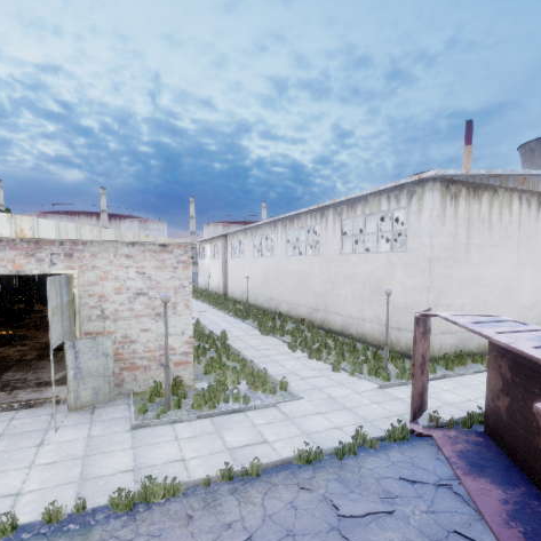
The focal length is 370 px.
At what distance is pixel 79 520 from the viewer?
19.6 feet

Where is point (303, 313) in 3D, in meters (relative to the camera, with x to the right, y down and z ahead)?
(2.44, 3.25, 26.25)

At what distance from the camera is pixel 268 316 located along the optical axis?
1086 inches

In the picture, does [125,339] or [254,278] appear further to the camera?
[254,278]

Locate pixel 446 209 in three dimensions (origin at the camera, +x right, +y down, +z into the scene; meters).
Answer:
(7.58, -2.54, 15.60)

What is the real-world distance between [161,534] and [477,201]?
669 inches

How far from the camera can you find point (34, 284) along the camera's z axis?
45.0 meters

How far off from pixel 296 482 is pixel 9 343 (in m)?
18.4

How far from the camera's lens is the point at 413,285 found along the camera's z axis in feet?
53.0

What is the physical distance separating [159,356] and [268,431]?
5134mm

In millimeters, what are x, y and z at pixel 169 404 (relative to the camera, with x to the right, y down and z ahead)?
(-2941, 3967, 10607)

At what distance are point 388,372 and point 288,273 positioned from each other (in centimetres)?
1522

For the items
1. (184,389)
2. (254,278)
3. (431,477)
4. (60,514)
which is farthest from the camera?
(254,278)

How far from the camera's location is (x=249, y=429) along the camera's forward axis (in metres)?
9.22

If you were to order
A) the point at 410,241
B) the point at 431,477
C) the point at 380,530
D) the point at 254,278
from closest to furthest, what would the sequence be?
1. the point at 380,530
2. the point at 431,477
3. the point at 410,241
4. the point at 254,278

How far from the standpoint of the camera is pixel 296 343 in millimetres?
19711

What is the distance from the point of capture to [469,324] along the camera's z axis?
23.1 ft

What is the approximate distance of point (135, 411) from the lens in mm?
10618

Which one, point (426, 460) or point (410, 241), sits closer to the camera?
point (426, 460)

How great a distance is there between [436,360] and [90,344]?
1359cm

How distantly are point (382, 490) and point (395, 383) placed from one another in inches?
254

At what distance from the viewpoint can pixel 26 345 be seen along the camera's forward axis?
62.0ft

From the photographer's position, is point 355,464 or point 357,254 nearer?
point 355,464
